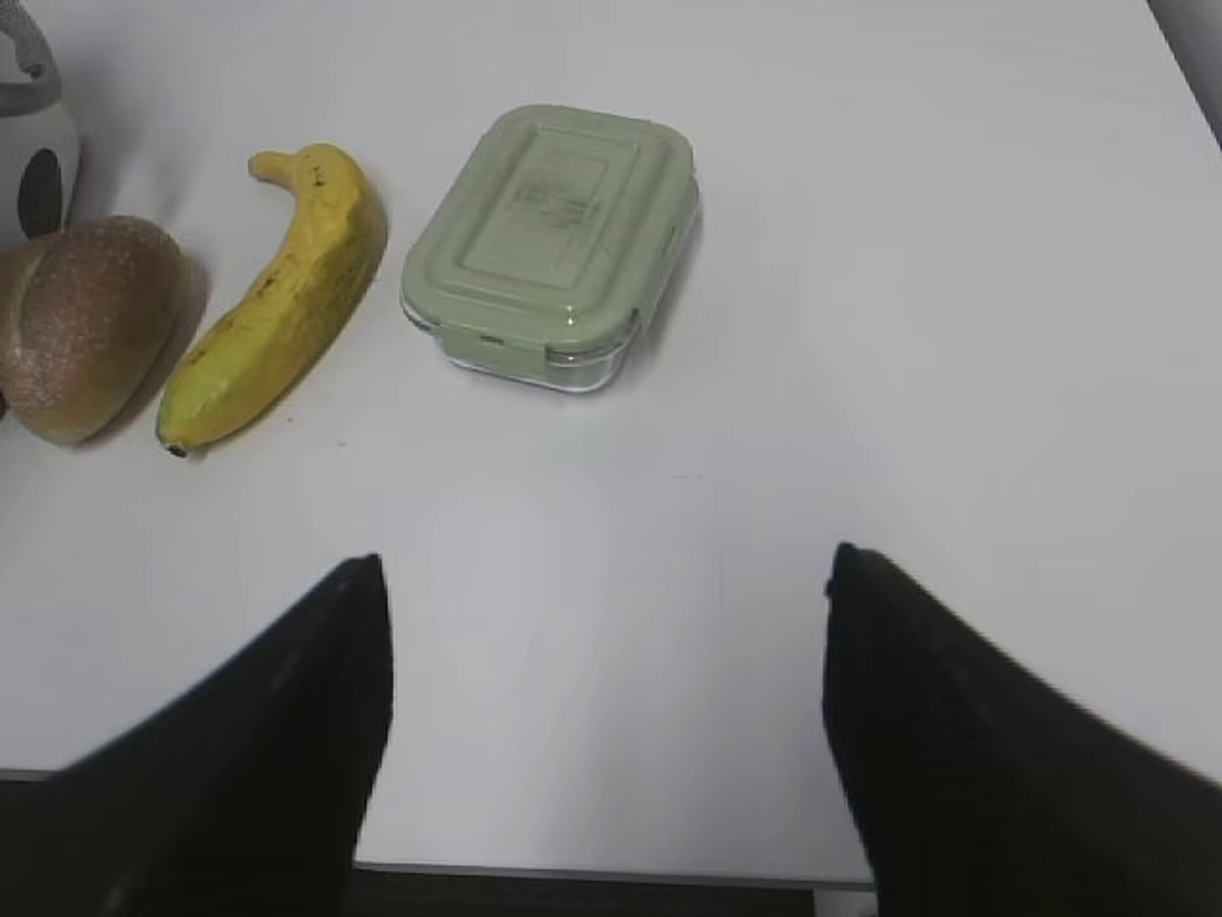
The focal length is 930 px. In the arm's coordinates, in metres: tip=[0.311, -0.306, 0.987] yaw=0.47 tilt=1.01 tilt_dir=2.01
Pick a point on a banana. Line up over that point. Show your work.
Banana: pixel (260, 348)
Spot straight below the gripper: (564, 879)
Gap right in the picture ≈ -0.133 m
Gap up in the picture ≈ 0.210 m
Picture right, in the arm's axes = (cos(yaw), sin(yaw)) = (cos(0.47), sin(0.47)) = (0.892, 0.453)
Picture up, in the arm's axes = (-sin(yaw), cos(yaw)) = (-0.453, 0.892)
Move = gap right * picture right + gap up * picture up = -0.133 * (0.892, 0.453) + 0.210 * (-0.453, 0.892) = (-0.214, 0.127) m
Target = tip + move = (0.311, -0.306) + (-0.214, 0.127) = (0.097, -0.179) m
Distance to move = sqrt((-0.214)^2 + 0.127^2) = 0.249 m
Lined up before the move (within 0.02 m)? 0.249 >= 0.02, so no
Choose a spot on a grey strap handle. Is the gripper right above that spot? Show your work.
Grey strap handle: pixel (20, 96)
Spot straight below the gripper: (564, 879)
Gap right in the picture ≈ -0.246 m
Gap up in the picture ≈ 0.313 m
Picture right, in the arm's axes = (cos(yaw), sin(yaw)) = (cos(0.47), sin(0.47)) = (0.892, 0.453)
Picture up, in the arm's axes = (-sin(yaw), cos(yaw)) = (-0.453, 0.892)
Move = gap right * picture right + gap up * picture up = -0.246 * (0.892, 0.453) + 0.313 * (-0.453, 0.892) = (-0.361, 0.168) m
Target = tip + move = (0.311, -0.306) + (-0.361, 0.168) = (-0.050, -0.138) m
Distance to move = sqrt((-0.361)^2 + 0.168^2) = 0.398 m
Lined up (within 0.02 m)? 0.398 >= 0.02, so no
